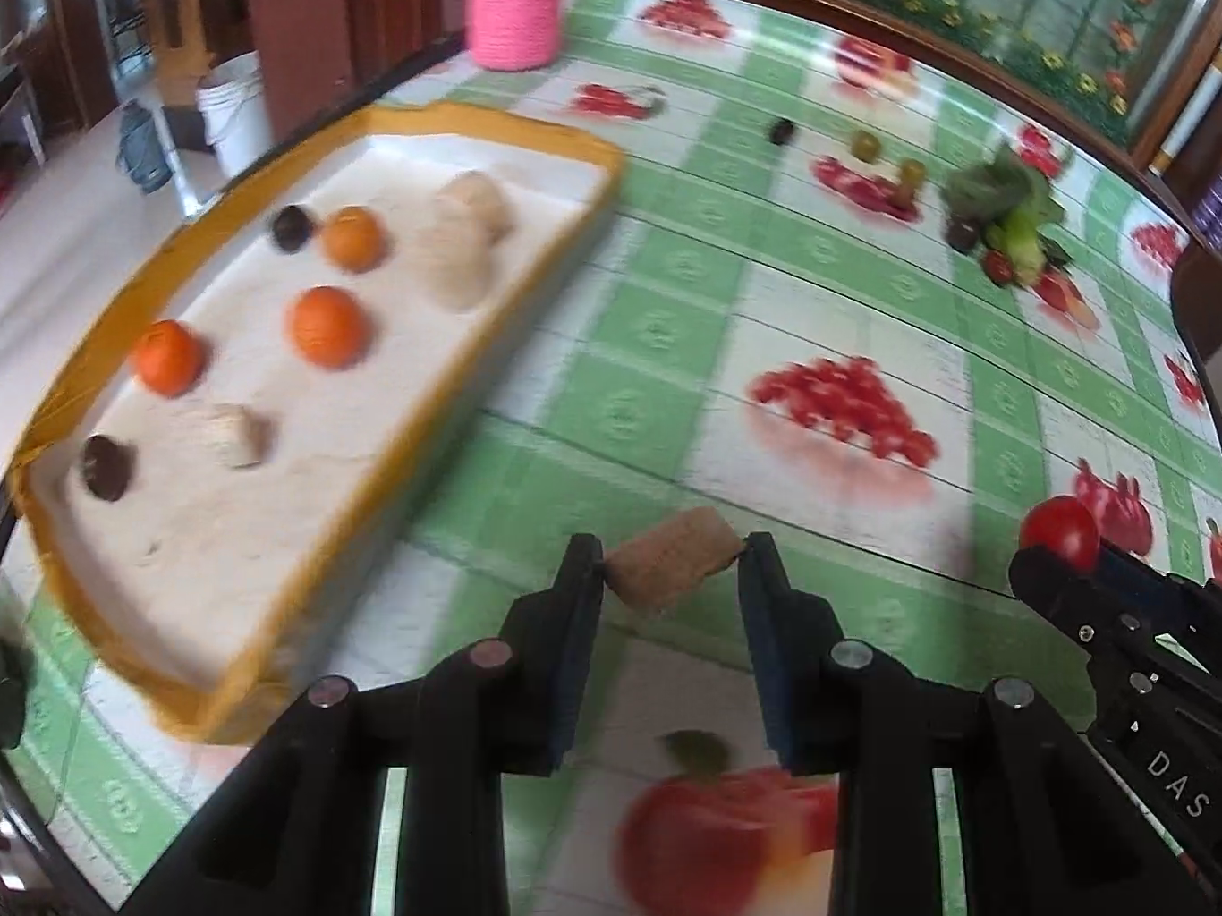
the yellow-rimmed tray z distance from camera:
14 centimeters
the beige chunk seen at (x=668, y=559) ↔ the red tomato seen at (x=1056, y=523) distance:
13 centimeters
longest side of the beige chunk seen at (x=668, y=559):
3 centimeters
